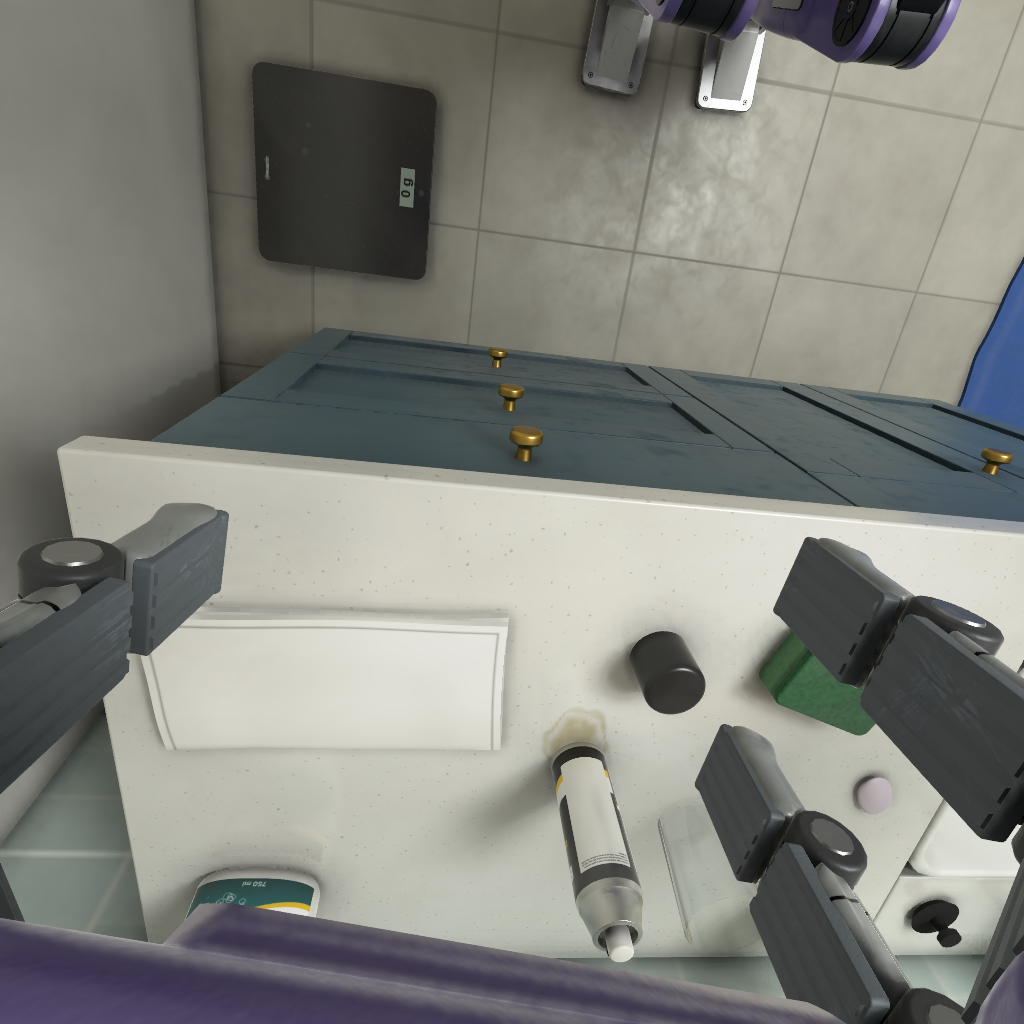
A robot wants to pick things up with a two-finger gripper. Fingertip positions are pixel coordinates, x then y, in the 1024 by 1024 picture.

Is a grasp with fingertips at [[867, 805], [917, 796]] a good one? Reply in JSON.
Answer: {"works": false, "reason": "finger_hits_object"}

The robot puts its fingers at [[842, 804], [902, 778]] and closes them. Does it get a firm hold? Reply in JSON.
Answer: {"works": true}

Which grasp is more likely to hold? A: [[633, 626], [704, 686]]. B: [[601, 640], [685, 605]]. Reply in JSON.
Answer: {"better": "A", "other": "misses"}

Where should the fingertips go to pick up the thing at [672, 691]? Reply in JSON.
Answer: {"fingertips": [[622, 680], [703, 645]]}

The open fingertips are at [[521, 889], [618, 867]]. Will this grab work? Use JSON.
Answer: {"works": false, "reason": "misses"}

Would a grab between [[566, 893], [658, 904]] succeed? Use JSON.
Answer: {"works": true}

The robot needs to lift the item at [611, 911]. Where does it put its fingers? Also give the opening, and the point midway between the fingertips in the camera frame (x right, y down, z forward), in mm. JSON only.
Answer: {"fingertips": [[562, 912], [657, 892]], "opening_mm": 64, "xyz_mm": [65, 260, 400]}

